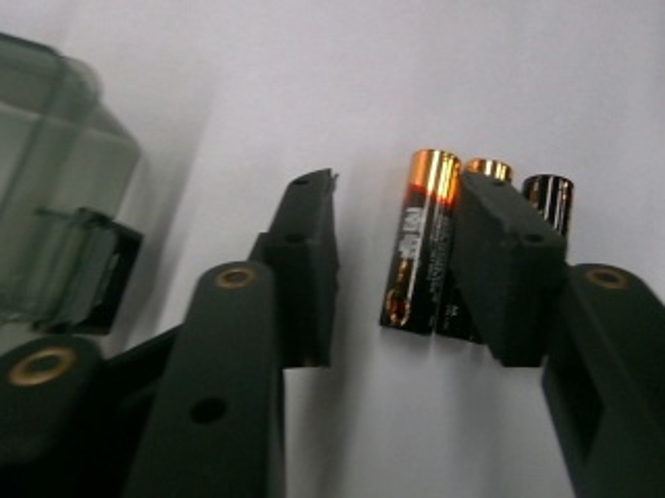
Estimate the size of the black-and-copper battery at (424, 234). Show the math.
Real span ≈ 4.9 cm
Endpoints: (406, 328), (442, 149)
Apparent span = √((442 − 406)² + (328 − 149)²) = 183 px
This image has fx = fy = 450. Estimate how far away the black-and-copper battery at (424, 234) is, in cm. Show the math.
Distance = focal length × real span ÷ apparent span = 450 × 4.9 ÷ 183 = 12.0 cm
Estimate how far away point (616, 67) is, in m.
0.15
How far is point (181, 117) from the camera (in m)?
0.13
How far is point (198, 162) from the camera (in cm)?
12.8
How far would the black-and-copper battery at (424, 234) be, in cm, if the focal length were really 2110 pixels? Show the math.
Distance = focal length × real span ÷ apparent span = 2110 × 4.9 ÷ 183 = 56.5 cm
